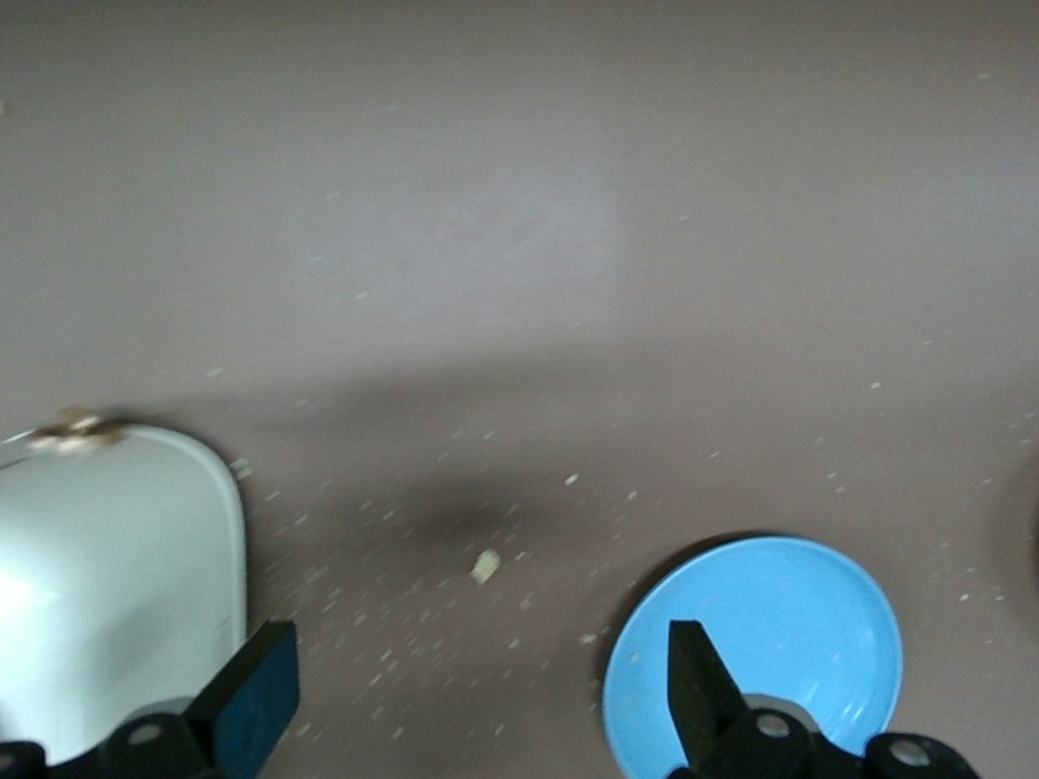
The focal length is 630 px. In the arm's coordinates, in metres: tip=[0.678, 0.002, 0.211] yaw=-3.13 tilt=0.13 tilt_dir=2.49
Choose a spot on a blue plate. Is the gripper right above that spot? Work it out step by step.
Blue plate: pixel (802, 628)
Where the gripper would land: (471, 440)
Gap right in the picture ≈ 0.214 m
Gap up in the picture ≈ -0.135 m
Picture right, in the arm's axes = (cos(yaw), sin(yaw)) = (cos(-3.13), sin(-3.13)) = (-1.000, -0.012)
Picture up, in the arm's axes = (-sin(yaw), cos(yaw)) = (0.012, -1.000)
Move = gap right × picture right + gap up × picture up = 0.214 × (-1.000, -0.012) + (-0.135) × (0.012, -1.000) = (-0.216, 0.132) m
Goal = tip + move = (0.678, 0.002) + (-0.216, 0.132) = (0.462, 0.134) m
Distance to move = √((-0.216)² + 0.132²) = 0.253 m
Lined up (within 0.02 m)? 0.253 ≥ 0.02, so no
